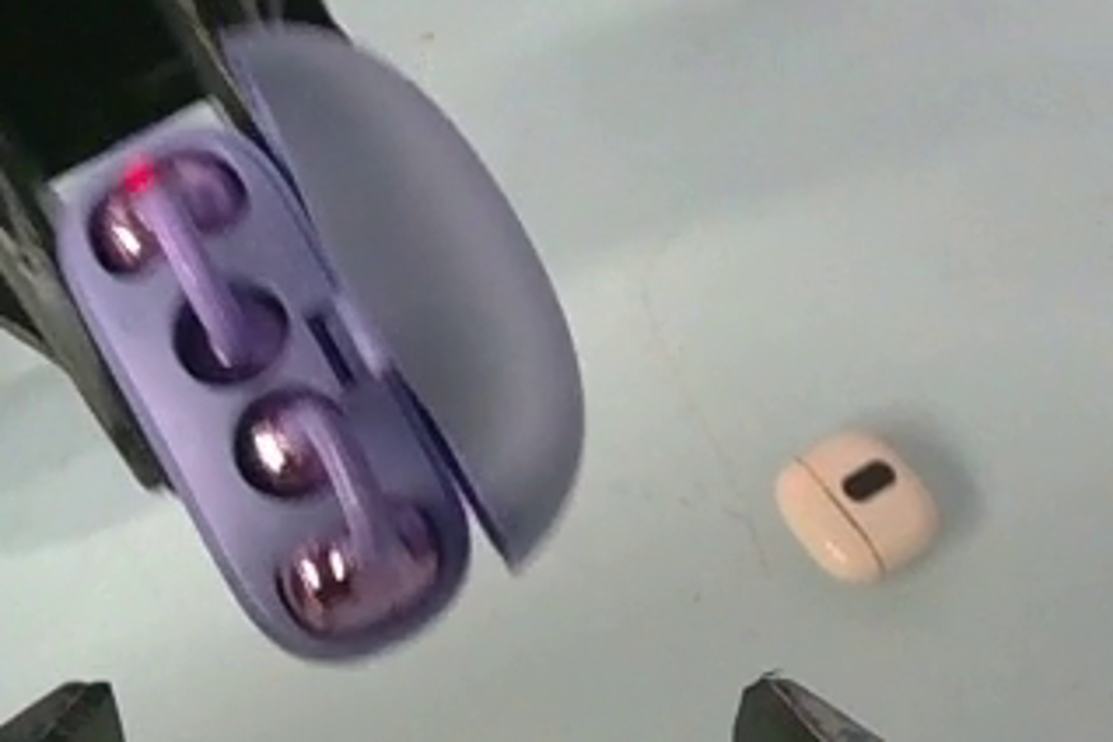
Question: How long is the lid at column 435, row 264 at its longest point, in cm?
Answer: 5.2 centimeters

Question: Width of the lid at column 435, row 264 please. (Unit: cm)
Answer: 1.8 centimeters

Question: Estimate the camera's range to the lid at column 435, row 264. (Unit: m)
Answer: 0.145 meters

